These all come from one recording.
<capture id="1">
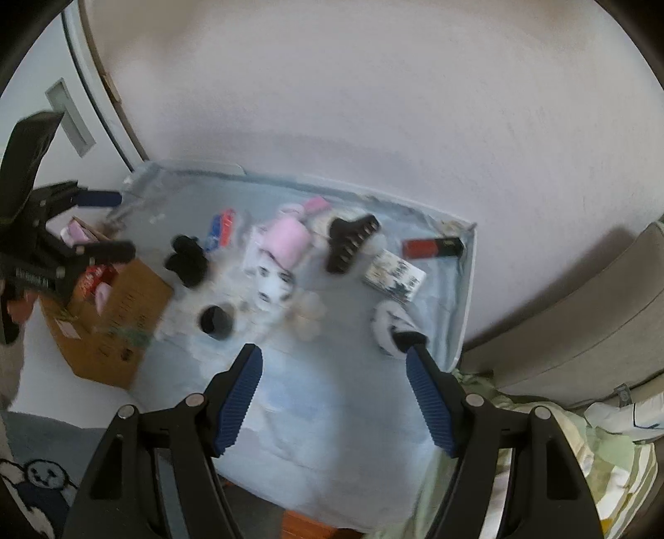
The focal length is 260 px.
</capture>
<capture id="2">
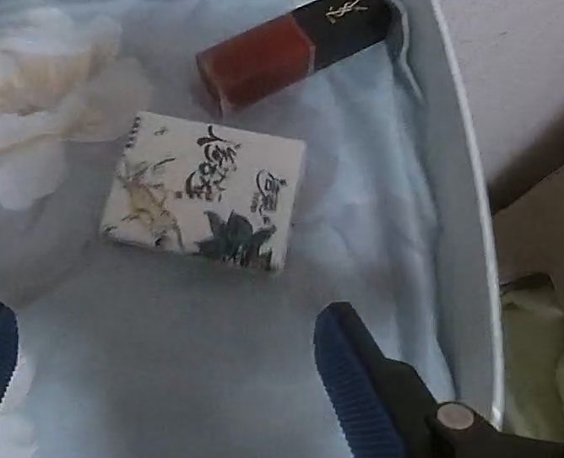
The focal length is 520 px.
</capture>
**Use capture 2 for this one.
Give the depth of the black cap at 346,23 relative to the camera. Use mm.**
199 mm

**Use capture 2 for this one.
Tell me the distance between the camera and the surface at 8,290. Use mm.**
187 mm

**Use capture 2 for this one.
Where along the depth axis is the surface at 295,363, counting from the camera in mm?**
194 mm

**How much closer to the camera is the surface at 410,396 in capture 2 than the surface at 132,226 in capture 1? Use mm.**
285 mm

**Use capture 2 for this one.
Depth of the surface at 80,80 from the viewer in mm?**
208 mm

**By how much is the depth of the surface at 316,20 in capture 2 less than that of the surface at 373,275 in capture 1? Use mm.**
84 mm

